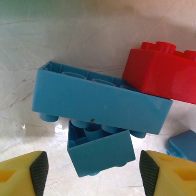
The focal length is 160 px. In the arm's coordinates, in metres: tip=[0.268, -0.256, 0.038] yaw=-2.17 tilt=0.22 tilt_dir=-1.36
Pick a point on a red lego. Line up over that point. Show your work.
Red lego: at (180, 77)
Going straight down, the gripper lands at: (93, 159)
Error right in the picture ≈ 0.037 m
Error up in the picture ≈ 0.048 m
Picture right, in the arm's axes = (cos(yaw), sin(yaw)) = (cos(-2.17), sin(-2.17)) = (-0.564, -0.826)
Picture up, in the arm's axes = (-sin(yaw), cos(yaw)) = (0.826, -0.564)
Move = error right × picture right + error up × picture up = 0.037 × (-0.564, -0.826) + 0.048 × (0.826, -0.564) = (0.019, -0.058) m
Target = tip + move = (0.268, -0.256) + (0.019, -0.058) = (0.287, -0.314) m
Length of the move = √(0.019² + (-0.058)²) = 0.061 m
Already lined up (within 0.02 m)? 0.061 ≥ 0.02, so no
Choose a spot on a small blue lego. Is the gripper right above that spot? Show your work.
Small blue lego: at (101, 151)
Going straight down, the gripper lands at: (93, 159)
Error right in the picture ≈ 0.002 m
Error up in the picture ≈ 0.012 m
Picture right, in the arm's axes = (cos(yaw), sin(yaw)) = (cos(-2.17), sin(-2.17)) = (-0.564, -0.826)
Picture up, in the arm's axes = (-sin(yaw), cos(yaw)) = (0.826, -0.564)
Move = error right × picture right + error up × picture up = 0.002 × (-0.564, -0.826) + 0.012 × (0.826, -0.564) = (0.009, -0.008) m
Target = tip + move = (0.268, -0.256) + (0.009, -0.008) = (0.277, -0.264) m
Length of the move = √(0.009² + (-0.008)²) = 0.012 m
Lined up (within 0.02 m)? 0.012 < 0.02, so yes
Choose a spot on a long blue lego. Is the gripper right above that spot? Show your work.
Long blue lego: at (101, 100)
Going straight down, the gripper lands at: (93, 159)
Error right in the picture ≈ 0.001 m
Error up in the picture ≈ 0.039 m
Picture right, in the arm's axes = (cos(yaw), sin(yaw)) = (cos(-2.17), sin(-2.17)) = (-0.564, -0.826)
Picture up, in the arm's axes = (-sin(yaw), cos(yaw)) = (0.826, -0.564)
Move = error right × picture right + error up × picture up = 0.001 × (-0.564, -0.826) + 0.039 × (0.826, -0.564) = (0.032, -0.023) m
Target = tip + move = (0.268, -0.256) + (0.032, -0.023) = (0.300, -0.279) m
Length of the move = √(0.032² + (-0.023)²) = 0.039 m
Lined up (within 0.02 m)? 0.039 ≥ 0.02, so no
